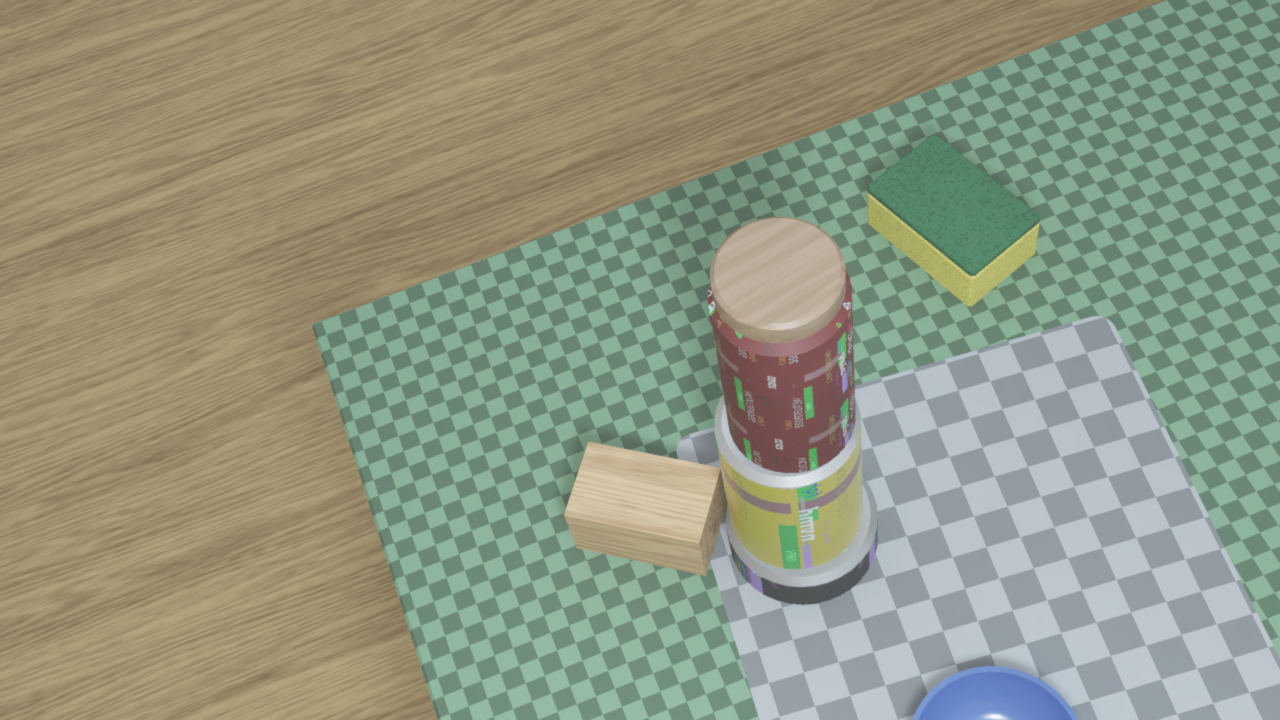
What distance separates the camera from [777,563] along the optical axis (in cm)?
91.4

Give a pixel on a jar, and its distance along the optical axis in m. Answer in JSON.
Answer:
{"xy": [784, 343], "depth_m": 0.726}

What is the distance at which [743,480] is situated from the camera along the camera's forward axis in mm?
842

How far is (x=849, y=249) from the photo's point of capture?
106.8 cm

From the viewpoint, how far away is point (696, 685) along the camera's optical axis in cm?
93.3

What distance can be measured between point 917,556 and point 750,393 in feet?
0.784

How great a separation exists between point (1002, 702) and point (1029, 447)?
0.160 metres

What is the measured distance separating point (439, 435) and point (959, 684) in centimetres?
35.0

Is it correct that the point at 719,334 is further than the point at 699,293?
No

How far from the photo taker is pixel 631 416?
3.365 ft

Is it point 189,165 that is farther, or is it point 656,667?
point 189,165

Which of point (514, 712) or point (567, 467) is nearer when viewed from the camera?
point (514, 712)

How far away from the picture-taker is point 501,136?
76.70 inches

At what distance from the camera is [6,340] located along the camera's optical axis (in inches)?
74.29

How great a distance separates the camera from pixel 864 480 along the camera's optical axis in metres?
0.948

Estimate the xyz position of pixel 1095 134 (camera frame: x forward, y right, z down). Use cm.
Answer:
(109.0, 29.5, -14.6)

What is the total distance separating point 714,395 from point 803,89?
97.2 centimetres

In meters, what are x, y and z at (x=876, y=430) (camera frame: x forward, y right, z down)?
(0.999, 0.141, 0.042)
